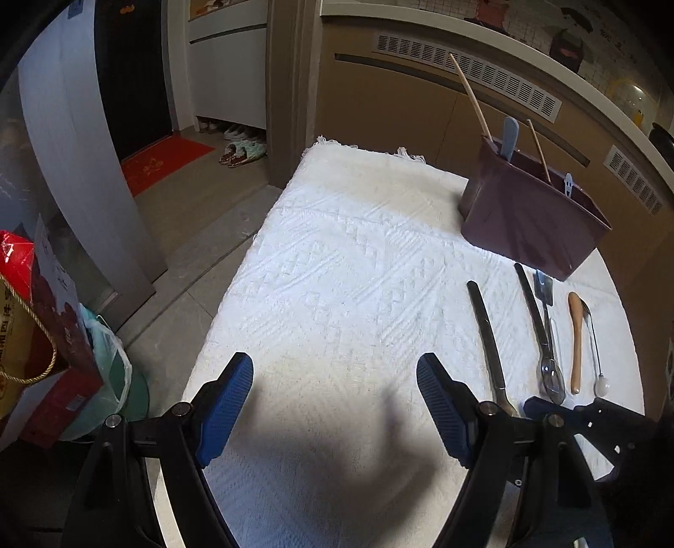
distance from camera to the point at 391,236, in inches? 10in.
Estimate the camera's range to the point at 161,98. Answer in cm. 124cm.
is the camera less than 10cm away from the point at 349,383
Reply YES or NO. NO.
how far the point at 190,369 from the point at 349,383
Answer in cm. 64cm.
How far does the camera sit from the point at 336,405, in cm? 15cm.
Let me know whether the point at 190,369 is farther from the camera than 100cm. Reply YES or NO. NO.
